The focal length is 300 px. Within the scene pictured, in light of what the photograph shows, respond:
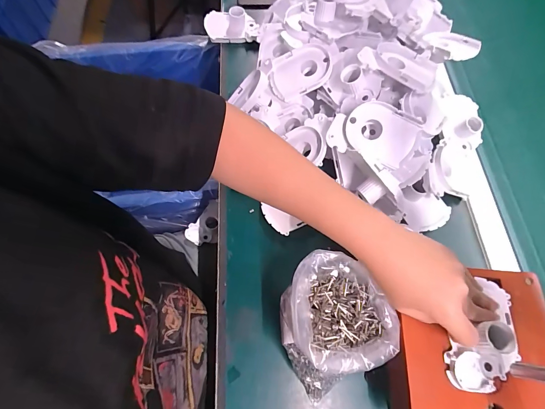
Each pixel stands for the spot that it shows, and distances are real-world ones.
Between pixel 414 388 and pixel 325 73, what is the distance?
0.380 m

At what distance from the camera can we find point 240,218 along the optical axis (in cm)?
40.0

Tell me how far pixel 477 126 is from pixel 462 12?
1.168 metres

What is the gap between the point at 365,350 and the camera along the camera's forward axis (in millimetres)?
280

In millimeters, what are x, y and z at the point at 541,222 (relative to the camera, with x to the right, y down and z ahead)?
(1207, 84, 1378)

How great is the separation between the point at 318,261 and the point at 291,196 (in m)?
0.073

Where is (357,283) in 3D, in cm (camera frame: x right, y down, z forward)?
(8.6, 8.0, 30.4)

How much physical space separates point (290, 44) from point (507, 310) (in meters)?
0.425

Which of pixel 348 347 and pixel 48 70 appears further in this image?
pixel 348 347

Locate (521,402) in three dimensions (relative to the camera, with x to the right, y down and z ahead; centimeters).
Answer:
(22.2, 17.6, 26.9)

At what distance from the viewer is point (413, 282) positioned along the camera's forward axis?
0.255m

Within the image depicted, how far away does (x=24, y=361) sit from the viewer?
0.172 metres

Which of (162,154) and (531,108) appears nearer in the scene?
(162,154)

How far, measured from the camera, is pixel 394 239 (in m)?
0.263

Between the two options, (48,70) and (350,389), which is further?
(350,389)

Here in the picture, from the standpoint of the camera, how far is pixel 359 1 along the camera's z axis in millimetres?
414

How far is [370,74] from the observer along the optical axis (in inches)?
15.15

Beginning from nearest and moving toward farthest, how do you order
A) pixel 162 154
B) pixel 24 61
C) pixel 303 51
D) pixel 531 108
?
pixel 24 61
pixel 162 154
pixel 303 51
pixel 531 108

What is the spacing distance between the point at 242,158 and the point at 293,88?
0.644ft

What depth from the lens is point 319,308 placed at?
0.293m

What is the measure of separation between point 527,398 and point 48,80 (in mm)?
459

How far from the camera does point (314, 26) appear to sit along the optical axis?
0.422 meters

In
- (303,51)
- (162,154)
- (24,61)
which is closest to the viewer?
(24,61)
